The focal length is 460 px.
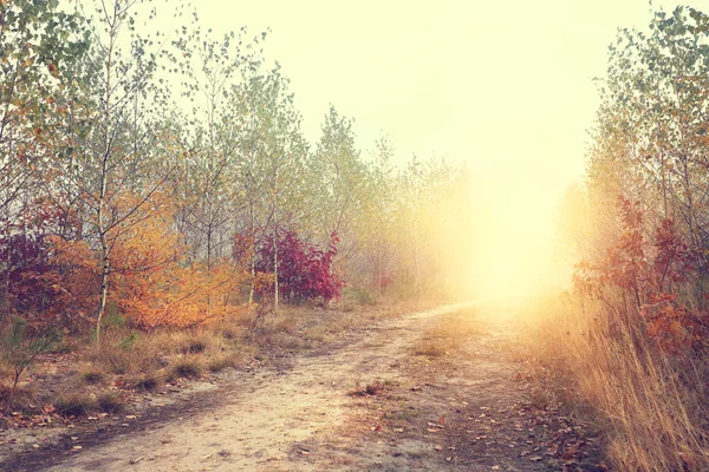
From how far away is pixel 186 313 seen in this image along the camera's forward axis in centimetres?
1117

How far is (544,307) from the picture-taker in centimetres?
1622

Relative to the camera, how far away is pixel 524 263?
6850cm

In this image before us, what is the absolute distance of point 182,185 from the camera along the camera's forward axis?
47.9 ft

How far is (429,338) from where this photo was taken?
13484 mm

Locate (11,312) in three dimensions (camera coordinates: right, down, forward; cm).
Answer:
(-751, 167, 1016)

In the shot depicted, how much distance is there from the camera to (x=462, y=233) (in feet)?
152

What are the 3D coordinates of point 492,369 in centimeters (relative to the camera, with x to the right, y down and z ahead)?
(288, 280, 971)

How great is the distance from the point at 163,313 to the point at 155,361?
208 centimetres

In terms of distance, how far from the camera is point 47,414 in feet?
20.4

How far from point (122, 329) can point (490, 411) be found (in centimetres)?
800

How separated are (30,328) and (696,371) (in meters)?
11.6

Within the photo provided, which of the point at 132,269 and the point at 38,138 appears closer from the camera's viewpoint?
the point at 38,138

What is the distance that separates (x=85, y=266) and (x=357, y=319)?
10.2 metres

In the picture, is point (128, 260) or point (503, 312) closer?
point (128, 260)

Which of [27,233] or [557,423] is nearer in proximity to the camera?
[557,423]

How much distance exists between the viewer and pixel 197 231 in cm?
2386

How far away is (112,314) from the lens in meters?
10.6

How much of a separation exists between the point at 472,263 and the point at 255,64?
138 ft

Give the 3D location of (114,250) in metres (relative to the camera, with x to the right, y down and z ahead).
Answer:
(-5.48, 0.34, 10.59)

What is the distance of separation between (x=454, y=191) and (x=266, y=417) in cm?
3747

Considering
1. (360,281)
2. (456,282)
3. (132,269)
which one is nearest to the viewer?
(132,269)

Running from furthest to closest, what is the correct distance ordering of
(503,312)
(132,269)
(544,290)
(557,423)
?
(544,290), (503,312), (132,269), (557,423)
